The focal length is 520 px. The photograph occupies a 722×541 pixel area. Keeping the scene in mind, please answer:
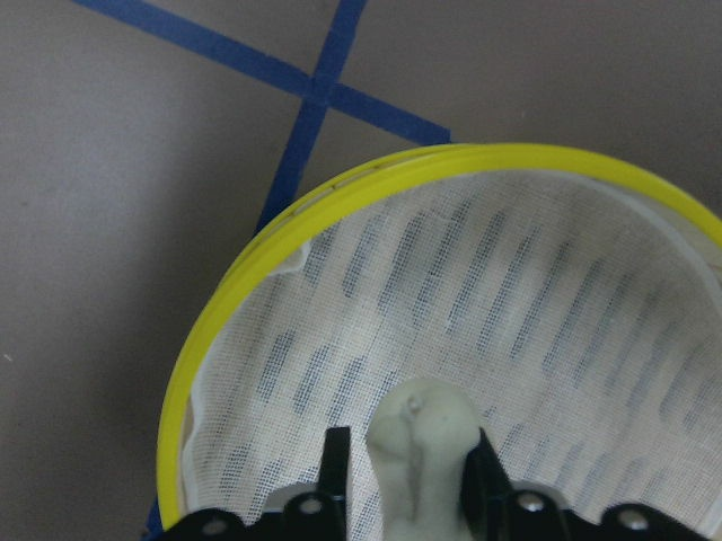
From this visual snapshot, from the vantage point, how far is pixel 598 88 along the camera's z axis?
21.2 centimetres

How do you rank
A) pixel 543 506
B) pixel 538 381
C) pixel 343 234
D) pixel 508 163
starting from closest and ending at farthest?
pixel 543 506 < pixel 508 163 < pixel 343 234 < pixel 538 381

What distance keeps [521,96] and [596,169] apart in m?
0.067

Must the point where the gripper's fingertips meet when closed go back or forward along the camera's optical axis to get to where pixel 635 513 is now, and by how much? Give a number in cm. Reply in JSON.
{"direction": "back", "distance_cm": 5.3}

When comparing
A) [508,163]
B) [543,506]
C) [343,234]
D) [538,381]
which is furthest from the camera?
[538,381]

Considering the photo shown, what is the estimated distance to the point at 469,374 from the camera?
0.677ft

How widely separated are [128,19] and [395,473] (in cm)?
18.6

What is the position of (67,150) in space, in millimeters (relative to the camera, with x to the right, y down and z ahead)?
(-115, -46, 201)

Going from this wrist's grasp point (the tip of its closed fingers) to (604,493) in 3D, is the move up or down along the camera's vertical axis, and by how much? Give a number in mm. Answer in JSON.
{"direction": "down", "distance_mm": 36}

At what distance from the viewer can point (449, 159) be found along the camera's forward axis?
0.152m

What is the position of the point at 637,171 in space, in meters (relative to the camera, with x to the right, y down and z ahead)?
(0.083, -0.030, 0.159)

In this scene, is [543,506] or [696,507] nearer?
[543,506]

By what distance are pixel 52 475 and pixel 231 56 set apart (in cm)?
19.2

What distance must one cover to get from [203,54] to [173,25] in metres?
0.015

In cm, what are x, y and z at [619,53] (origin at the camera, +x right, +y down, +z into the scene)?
(10.2, -8.7, 21.0)

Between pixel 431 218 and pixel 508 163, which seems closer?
pixel 508 163

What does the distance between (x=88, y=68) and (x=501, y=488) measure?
0.660 feet

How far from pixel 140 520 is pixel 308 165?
0.570 feet

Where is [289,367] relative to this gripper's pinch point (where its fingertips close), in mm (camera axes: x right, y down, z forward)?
(-41, -21, 38)

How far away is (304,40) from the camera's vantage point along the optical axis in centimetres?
20.0

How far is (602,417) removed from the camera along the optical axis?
215 mm

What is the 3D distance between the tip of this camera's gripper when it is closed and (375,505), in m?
0.064

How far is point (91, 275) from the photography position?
0.692ft

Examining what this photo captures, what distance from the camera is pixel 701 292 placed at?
19.5 cm

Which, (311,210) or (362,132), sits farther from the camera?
(362,132)

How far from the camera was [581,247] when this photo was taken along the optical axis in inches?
7.70

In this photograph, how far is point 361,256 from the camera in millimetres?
192
